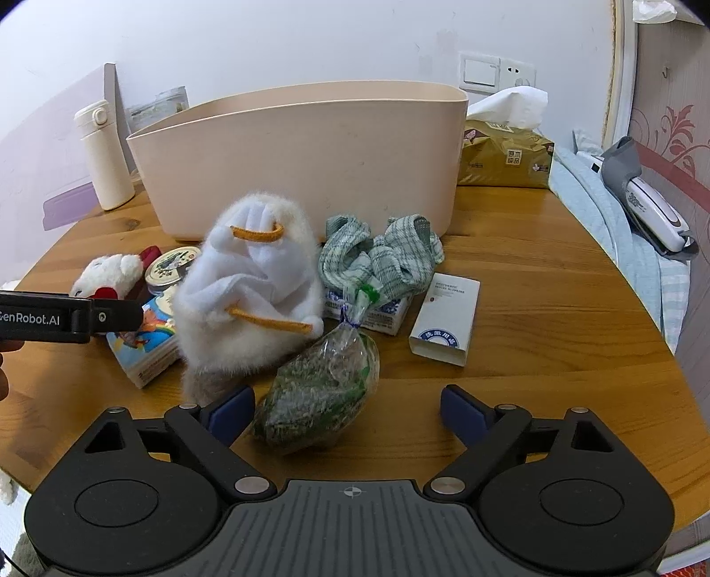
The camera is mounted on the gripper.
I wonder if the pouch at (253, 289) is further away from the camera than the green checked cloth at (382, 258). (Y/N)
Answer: N
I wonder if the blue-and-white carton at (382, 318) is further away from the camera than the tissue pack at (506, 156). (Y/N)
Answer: N
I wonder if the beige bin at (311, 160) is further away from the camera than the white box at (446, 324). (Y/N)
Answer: Y
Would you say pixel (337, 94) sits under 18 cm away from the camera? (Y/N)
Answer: N
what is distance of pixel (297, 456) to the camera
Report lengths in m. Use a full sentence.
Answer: Pixel (297, 456) sits 0.144 m from the camera.
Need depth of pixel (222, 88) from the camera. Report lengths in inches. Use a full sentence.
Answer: From where the picture was taken, pixel (222, 88) is about 22.1 in away.
